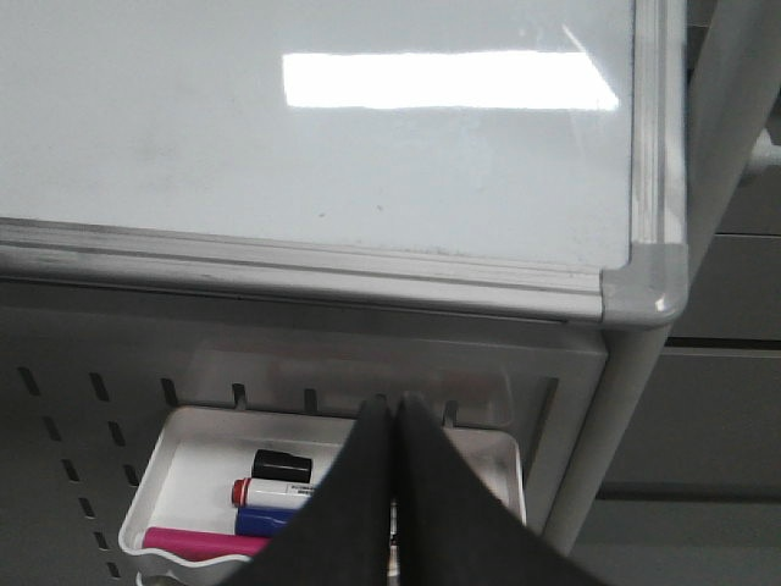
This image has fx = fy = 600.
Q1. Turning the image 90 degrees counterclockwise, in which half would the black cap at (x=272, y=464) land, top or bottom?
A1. Bottom.

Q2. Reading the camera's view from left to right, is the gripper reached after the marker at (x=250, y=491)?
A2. Yes.

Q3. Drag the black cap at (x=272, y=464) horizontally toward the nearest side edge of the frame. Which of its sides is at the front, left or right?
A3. Left.

